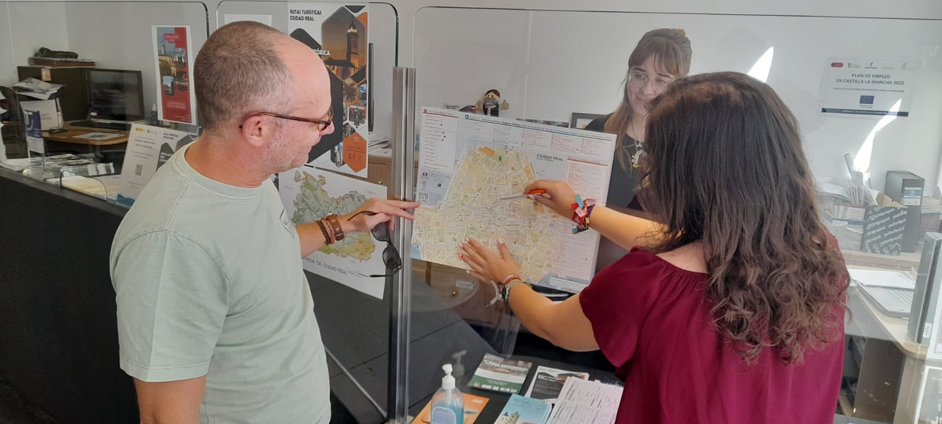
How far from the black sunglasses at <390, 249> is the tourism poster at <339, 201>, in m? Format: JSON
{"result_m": 0.166}
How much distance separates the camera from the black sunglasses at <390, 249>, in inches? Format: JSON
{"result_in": 68.9}
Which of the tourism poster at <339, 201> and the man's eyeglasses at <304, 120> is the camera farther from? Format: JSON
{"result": "tourism poster"}
